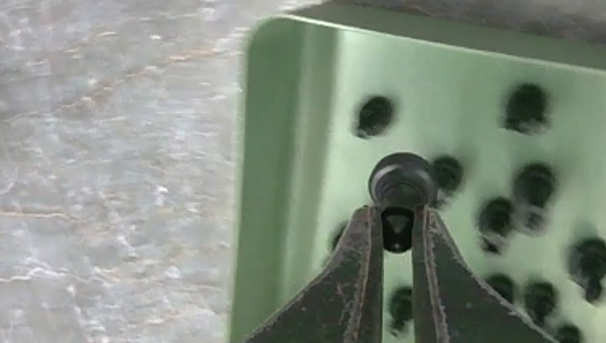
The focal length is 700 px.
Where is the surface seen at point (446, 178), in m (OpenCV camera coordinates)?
(0.060, 0.003, 0.285)

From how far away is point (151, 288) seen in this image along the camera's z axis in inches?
14.05

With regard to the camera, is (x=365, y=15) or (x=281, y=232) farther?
(x=281, y=232)

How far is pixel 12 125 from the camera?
0.351 metres

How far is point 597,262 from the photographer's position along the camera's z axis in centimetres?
27.2

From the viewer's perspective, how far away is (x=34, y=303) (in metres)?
0.384

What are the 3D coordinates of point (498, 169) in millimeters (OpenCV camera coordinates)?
(81, -1, 279)

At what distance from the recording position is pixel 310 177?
30.7cm

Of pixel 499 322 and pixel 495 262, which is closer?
pixel 499 322

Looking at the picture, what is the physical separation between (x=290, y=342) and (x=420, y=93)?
20.9cm

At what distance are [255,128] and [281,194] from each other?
2.02 inches

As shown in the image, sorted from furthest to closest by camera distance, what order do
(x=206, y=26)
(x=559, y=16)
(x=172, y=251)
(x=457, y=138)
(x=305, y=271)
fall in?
(x=172, y=251) → (x=305, y=271) → (x=206, y=26) → (x=457, y=138) → (x=559, y=16)

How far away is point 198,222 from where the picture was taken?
0.336m

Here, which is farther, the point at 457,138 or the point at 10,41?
the point at 10,41

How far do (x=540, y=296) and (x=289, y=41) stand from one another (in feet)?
0.486

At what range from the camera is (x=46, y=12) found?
12.80 inches

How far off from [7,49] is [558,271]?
26.5 centimetres

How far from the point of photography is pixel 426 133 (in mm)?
284

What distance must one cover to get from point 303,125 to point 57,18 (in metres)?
0.121

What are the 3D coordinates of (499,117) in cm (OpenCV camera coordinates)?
(7.9, -2.2, 27.1)

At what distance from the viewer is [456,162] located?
0.284m

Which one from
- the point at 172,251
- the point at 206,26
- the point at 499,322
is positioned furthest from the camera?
the point at 172,251

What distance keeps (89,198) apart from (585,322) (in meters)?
0.235
